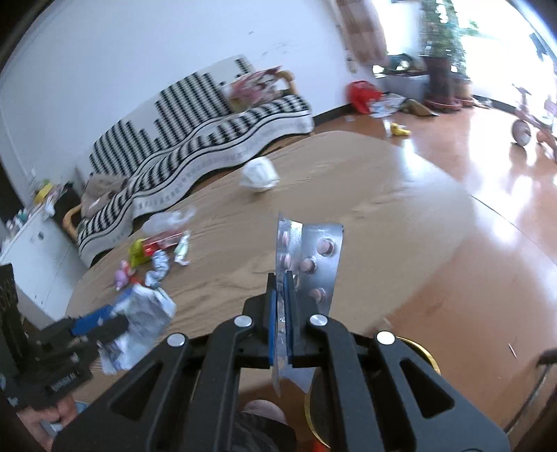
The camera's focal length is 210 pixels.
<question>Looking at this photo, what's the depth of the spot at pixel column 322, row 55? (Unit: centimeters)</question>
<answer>around 156.4cm</answer>
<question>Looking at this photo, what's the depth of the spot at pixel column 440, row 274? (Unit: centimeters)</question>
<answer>around 19.8cm</answer>
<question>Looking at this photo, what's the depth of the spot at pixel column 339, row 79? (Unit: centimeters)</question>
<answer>around 176.5cm</answer>
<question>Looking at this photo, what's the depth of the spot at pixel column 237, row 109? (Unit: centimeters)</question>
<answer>around 131.2cm</answer>
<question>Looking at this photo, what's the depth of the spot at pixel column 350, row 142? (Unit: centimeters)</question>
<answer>around 49.7cm</answer>
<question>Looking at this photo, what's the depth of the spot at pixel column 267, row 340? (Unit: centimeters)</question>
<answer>around 7.2cm</answer>
